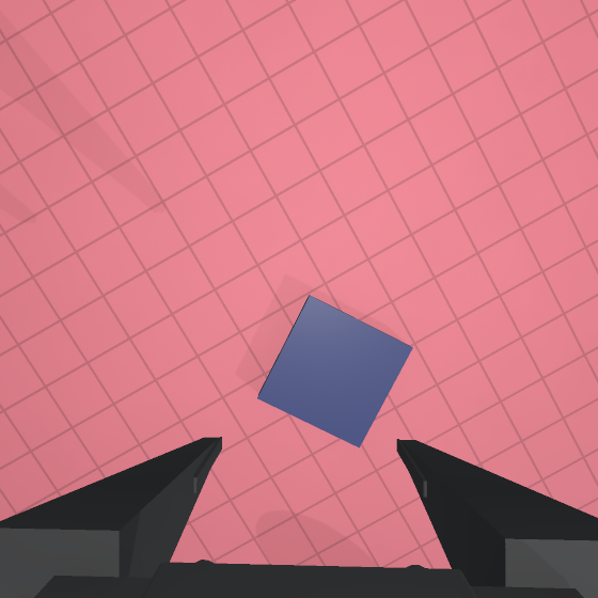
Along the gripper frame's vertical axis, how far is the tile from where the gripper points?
1.5 centimetres up relative to the gripper axis.
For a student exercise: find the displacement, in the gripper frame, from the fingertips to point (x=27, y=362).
About 15.7 centimetres left, 1.9 centimetres up and 5.4 centimetres forward.
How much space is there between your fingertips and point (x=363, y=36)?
roughly 20.2 centimetres
